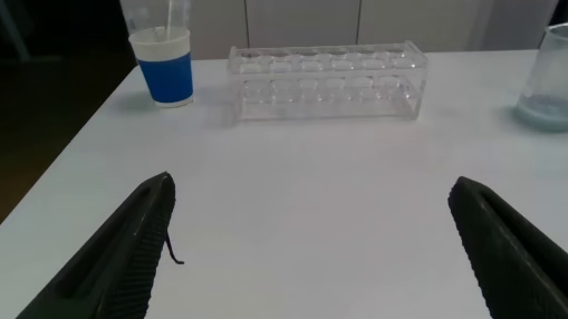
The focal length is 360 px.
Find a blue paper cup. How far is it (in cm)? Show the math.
Position in the image: (162, 45)
Endpoints: (158, 27), (164, 106)
Size in the image = √((164 − 158)² + (106 − 27)²) = 79 px
True size ≈ 10.0 cm
Depth = focal length × true size / size in the image = 360 × 10.0 / 79 = 45.6 cm
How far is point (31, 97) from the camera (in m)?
2.367
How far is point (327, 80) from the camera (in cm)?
43.8
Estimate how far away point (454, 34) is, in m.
1.056
